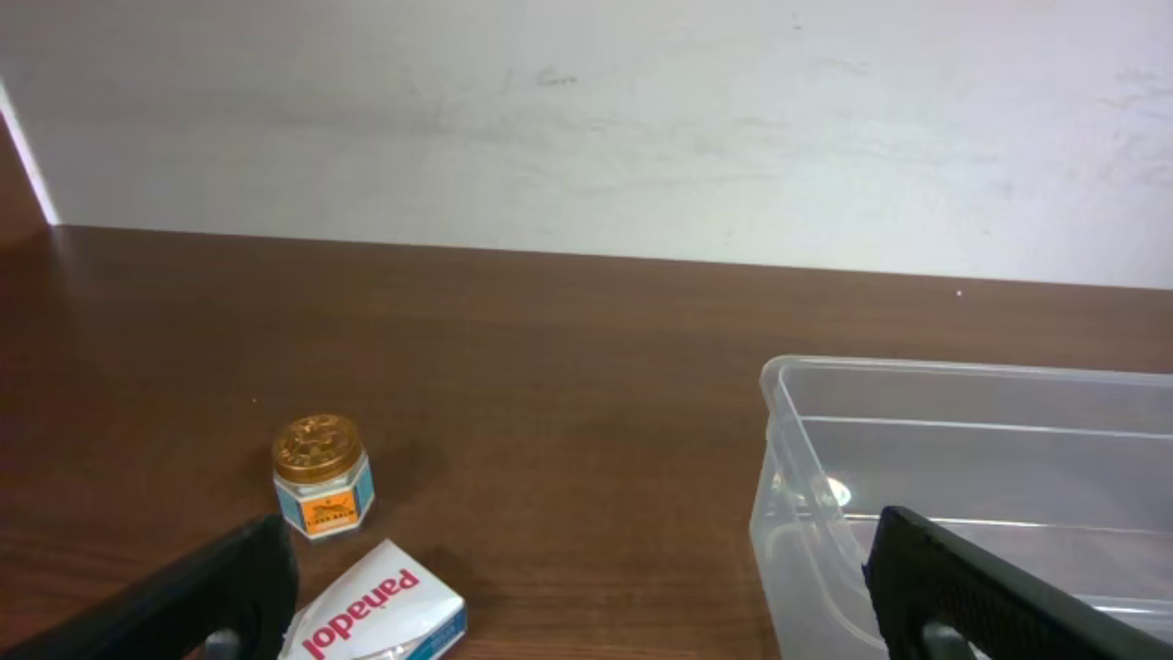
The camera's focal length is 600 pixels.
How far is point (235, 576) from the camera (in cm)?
7.9
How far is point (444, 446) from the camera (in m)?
0.358
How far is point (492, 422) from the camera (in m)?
0.382
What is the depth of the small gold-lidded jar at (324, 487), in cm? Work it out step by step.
Actual span ~ 5.7 cm
Opposite edges: (309, 417), (335, 532)
Span in the image = sqrt((335 - 309)**2 + (532 - 417)**2) = 118 px
Depth = focal length * actual span / span in the image = 600 * 5.7 / 118 = 29.0 cm
